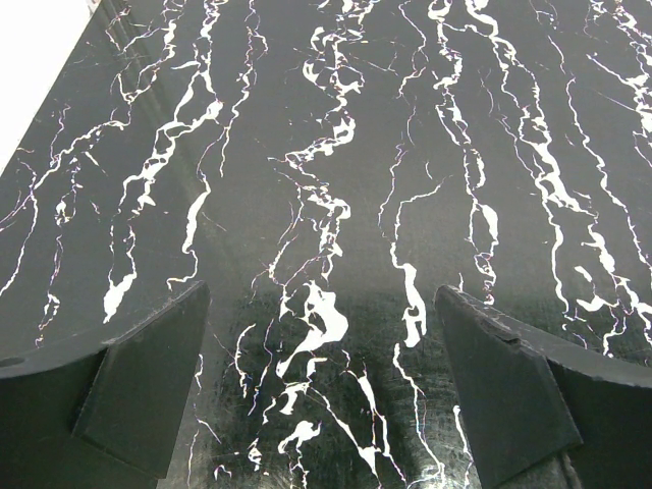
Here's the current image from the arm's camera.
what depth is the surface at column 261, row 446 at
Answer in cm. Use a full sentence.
The distance between the camera and the surface at column 261, row 446 comes out to 19.7 centimetres.
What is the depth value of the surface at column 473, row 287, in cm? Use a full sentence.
Along the camera's viewing axis, the surface at column 473, row 287 is 24.0 centimetres out.
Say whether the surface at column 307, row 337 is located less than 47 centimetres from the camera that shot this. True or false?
True
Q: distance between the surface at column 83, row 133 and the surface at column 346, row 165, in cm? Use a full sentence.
The actual distance between the surface at column 83, row 133 and the surface at column 346, row 165 is close to 20.6 centimetres.
